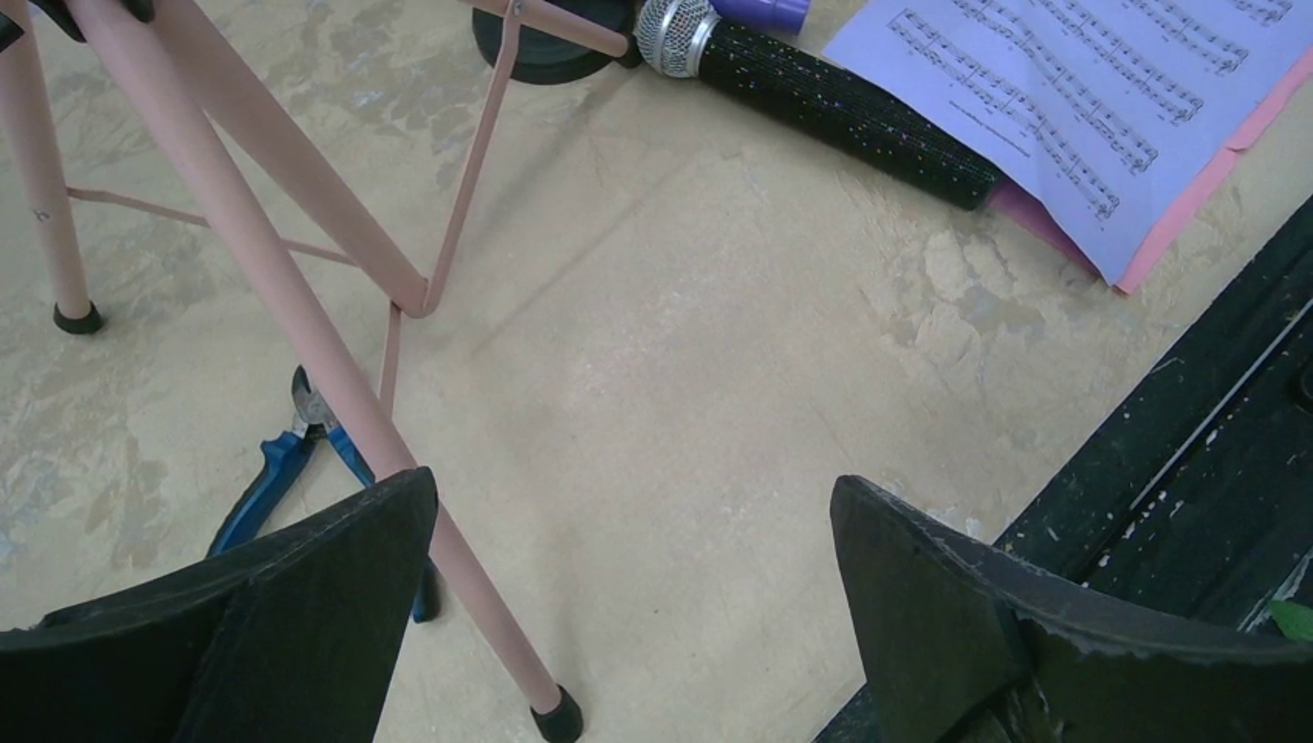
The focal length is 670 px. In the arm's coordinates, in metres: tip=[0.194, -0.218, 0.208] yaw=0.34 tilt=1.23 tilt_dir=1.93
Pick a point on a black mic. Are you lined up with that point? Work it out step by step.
Black mic: pixel (809, 93)
Going straight down, the gripper lands at: (676, 574)
Error right in the picture ~ 0.081 m
Error up in the picture ~ 0.261 m
Picture right, in the arm's axes = (cos(yaw), sin(yaw)) = (cos(0.34), sin(0.34)) = (0.943, 0.333)
Picture up, in the arm's axes = (-sin(yaw), cos(yaw)) = (-0.333, 0.943)
Move = error right * picture right + error up * picture up = 0.081 * (0.943, 0.333) + 0.261 * (-0.333, 0.943) = (-0.011, 0.273) m
Target = tip + move = (0.194, -0.218) + (-0.011, 0.273) = (0.183, 0.055) m
Distance to move = sqrt((-0.011)**2 + 0.273**2) = 0.273 m
Lined up (within 0.02 m)? 0.273 >= 0.02, so no
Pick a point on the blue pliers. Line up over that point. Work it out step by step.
Blue pliers: pixel (288, 449)
Going straight down, the gripper lands at: (676, 574)
Error right in the picture ~ -0.199 m
Error up in the picture ~ 0.061 m
Picture right, in the arm's axes = (cos(yaw), sin(yaw)) = (cos(0.34), sin(0.34)) = (0.943, 0.333)
Picture up, in the arm's axes = (-sin(yaw), cos(yaw)) = (-0.333, 0.943)
Move = error right * picture right + error up * picture up = -0.199 * (0.943, 0.333) + 0.061 * (-0.333, 0.943) = (-0.208, -0.009) m
Target = tip + move = (0.194, -0.218) + (-0.208, -0.009) = (-0.014, -0.227) m
Distance to move = sqrt((-0.208)**2 + (-0.009)**2) = 0.208 m
Already lined up (within 0.02 m)? 0.208 >= 0.02, so no
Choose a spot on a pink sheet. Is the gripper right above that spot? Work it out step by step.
Pink sheet: pixel (1014, 202)
Going straight down, the gripper lands at: (676, 574)
Error right in the picture ~ 0.201 m
Error up in the picture ~ 0.208 m
Picture right, in the arm's axes = (cos(yaw), sin(yaw)) = (cos(0.34), sin(0.34)) = (0.943, 0.333)
Picture up, in the arm's axes = (-sin(yaw), cos(yaw)) = (-0.333, 0.943)
Move = error right * picture right + error up * picture up = 0.201 * (0.943, 0.333) + 0.208 * (-0.333, 0.943) = (0.120, 0.263) m
Target = tip + move = (0.194, -0.218) + (0.120, 0.263) = (0.314, 0.045) m
Distance to move = sqrt(0.120**2 + 0.263**2) = 0.289 m
Lined up (within 0.02 m)? 0.289 >= 0.02, so no
